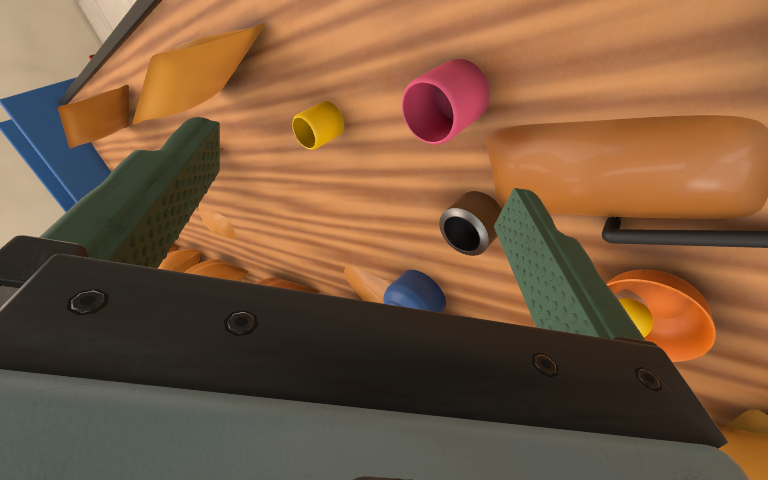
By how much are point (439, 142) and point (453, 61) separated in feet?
0.320

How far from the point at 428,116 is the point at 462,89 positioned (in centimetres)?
8.0

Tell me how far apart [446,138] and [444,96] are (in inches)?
3.45

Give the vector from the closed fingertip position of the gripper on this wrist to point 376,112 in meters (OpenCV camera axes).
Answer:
(-0.006, -0.174, 0.454)

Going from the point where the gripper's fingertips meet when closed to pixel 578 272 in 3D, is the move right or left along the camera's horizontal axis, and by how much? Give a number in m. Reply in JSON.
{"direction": "right", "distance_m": 0.063}

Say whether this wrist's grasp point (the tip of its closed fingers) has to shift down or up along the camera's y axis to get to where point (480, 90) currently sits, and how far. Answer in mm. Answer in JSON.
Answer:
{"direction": "up", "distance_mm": 150}

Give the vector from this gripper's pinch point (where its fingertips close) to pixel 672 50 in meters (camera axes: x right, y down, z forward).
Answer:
(0.257, -0.142, 0.190)

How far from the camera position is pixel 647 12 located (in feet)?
1.109

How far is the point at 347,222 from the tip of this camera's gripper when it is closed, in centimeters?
68.7

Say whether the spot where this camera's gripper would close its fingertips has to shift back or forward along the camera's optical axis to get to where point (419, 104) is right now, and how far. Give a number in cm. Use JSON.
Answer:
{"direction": "forward", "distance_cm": 34.7}

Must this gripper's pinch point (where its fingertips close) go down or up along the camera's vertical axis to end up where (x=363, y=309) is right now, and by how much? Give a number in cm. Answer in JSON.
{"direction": "down", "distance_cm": 3.5}

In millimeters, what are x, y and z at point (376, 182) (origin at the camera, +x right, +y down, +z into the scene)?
(-13, -103, 699)

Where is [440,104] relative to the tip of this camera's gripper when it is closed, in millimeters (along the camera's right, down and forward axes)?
(80, -156, 368)

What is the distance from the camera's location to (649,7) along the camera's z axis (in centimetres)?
33.5

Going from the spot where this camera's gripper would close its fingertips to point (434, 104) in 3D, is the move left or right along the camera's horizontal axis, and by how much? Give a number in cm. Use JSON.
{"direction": "right", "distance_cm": 7.2}

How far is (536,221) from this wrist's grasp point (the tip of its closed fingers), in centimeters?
6.2

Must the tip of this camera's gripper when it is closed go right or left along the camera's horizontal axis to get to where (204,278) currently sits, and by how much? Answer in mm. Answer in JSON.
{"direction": "left", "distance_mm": 24}

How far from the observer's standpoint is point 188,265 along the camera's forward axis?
1.688m

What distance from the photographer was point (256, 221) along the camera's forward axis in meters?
1.150

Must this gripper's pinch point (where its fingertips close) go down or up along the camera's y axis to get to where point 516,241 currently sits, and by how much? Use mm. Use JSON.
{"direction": "down", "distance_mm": 24}
